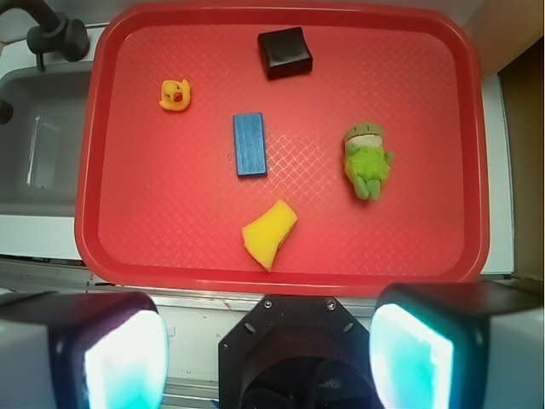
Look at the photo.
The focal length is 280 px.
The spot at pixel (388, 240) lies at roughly 0.278 m from the camera.
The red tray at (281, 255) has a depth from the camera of 0.280 m.
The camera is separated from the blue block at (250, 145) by 0.282 m.
